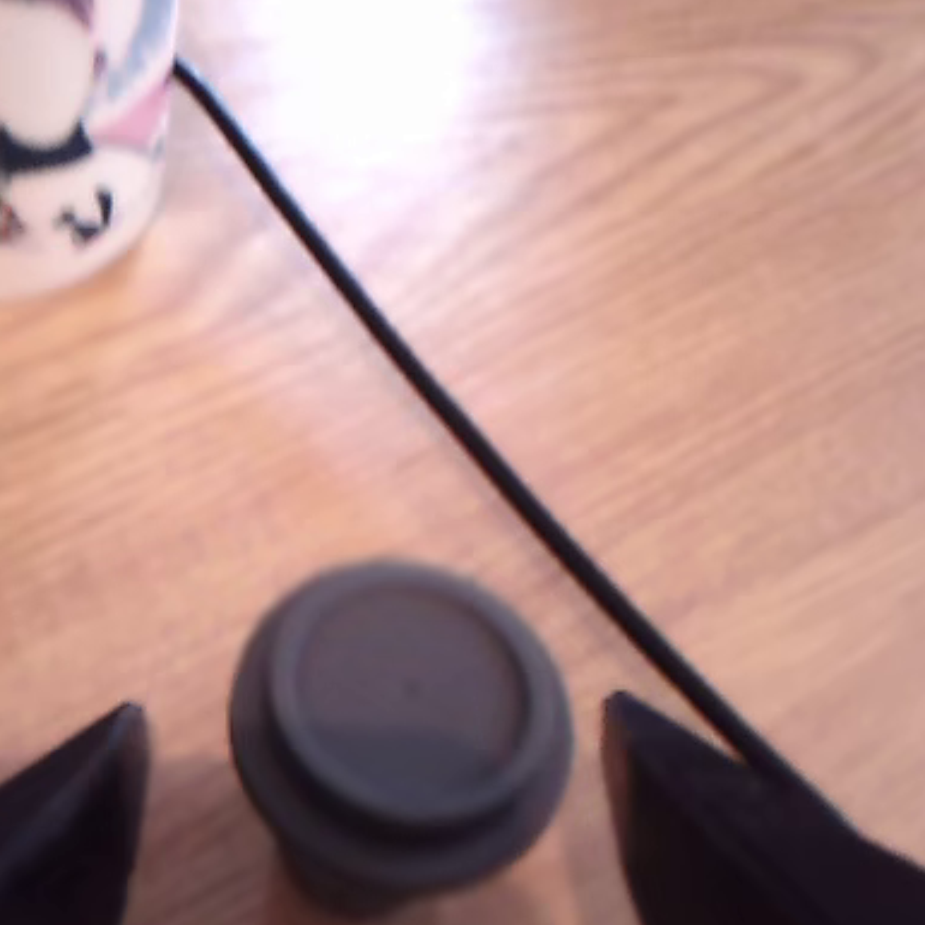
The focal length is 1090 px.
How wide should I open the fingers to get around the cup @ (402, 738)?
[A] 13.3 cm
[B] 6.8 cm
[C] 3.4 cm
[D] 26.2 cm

[C] 3.4 cm

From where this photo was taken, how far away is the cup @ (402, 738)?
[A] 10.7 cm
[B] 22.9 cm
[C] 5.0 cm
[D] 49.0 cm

[A] 10.7 cm

